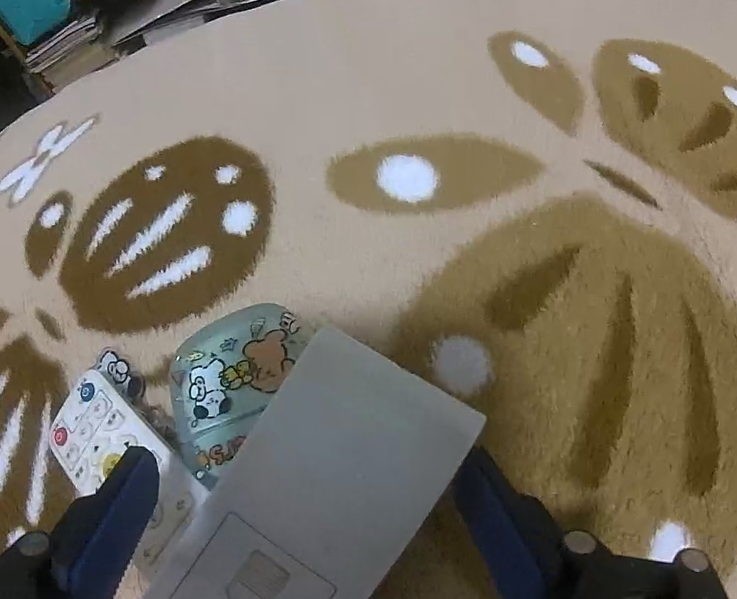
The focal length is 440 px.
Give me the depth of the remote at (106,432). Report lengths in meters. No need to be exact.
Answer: ~0.14 meters.
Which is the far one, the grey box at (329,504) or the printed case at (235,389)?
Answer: The printed case.
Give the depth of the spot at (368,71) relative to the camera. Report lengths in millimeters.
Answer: ~230 millimeters.
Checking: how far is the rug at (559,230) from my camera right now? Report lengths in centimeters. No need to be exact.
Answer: ~16 centimeters.
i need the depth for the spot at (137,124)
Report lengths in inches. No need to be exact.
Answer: ~10 inches.
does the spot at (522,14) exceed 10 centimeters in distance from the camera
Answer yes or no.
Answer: Yes.
